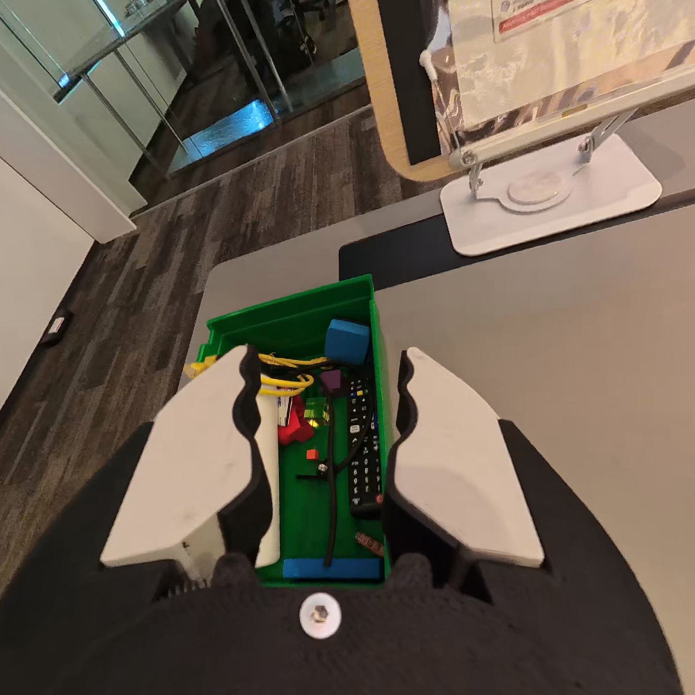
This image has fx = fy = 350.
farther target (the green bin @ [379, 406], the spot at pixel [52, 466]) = spot at pixel [52, 466]
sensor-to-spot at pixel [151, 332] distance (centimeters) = 197.9
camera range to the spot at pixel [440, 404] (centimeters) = 9.7
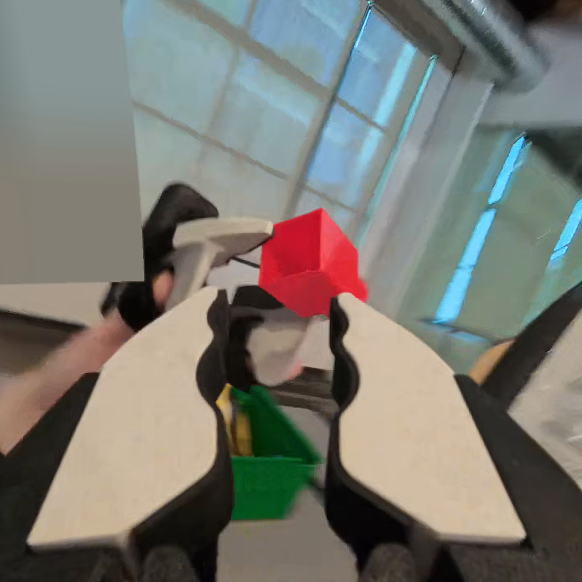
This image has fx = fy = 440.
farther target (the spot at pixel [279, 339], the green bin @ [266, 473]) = green bin @ [266, 473]
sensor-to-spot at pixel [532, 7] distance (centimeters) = 340.2
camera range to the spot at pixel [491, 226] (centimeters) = 465.4
